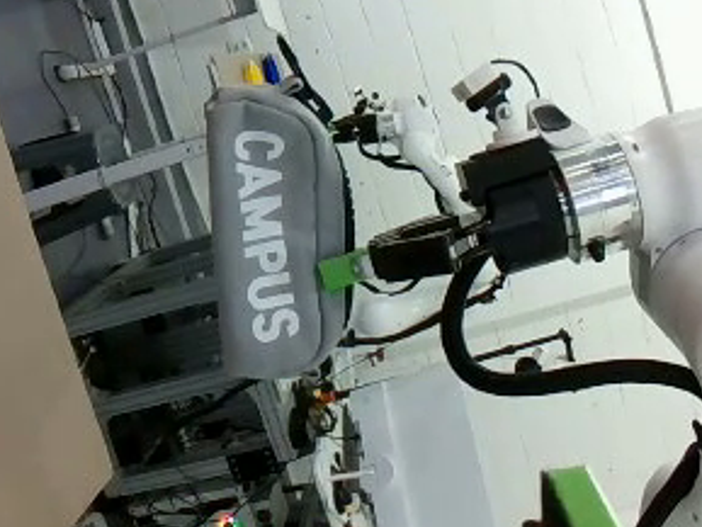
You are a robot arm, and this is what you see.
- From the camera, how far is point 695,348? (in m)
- About 0.58 m from the camera.
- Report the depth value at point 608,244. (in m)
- Maybe 0.63 m.
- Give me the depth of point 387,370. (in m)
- 2.82 m, roughly.
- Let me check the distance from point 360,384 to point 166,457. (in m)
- Straight line: 0.66 m.
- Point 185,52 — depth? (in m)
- Maybe 4.13 m.
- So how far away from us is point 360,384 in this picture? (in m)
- That's 2.70 m.
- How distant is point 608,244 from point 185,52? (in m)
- About 3.78 m.
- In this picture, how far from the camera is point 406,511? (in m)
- I'd estimate 2.62 m.
